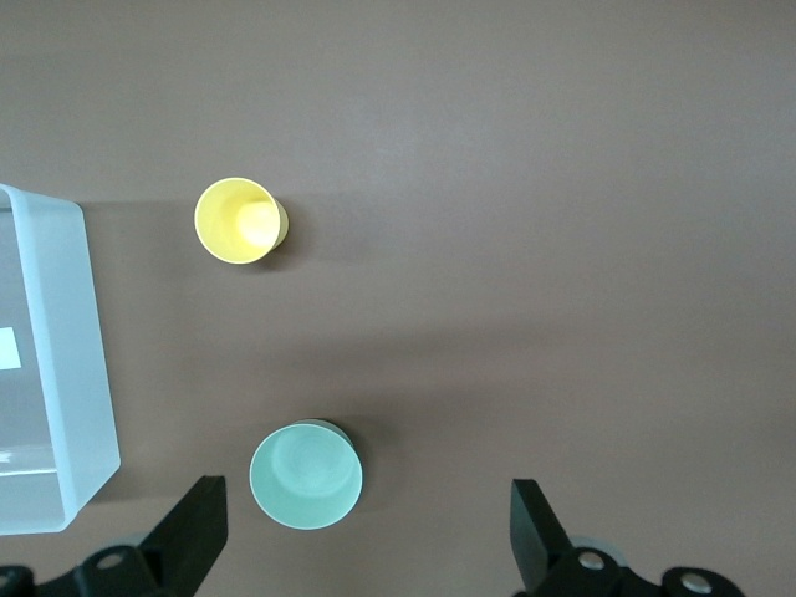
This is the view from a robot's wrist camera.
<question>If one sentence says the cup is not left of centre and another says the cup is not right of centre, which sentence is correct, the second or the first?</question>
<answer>the second</answer>
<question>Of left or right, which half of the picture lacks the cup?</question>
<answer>right</answer>
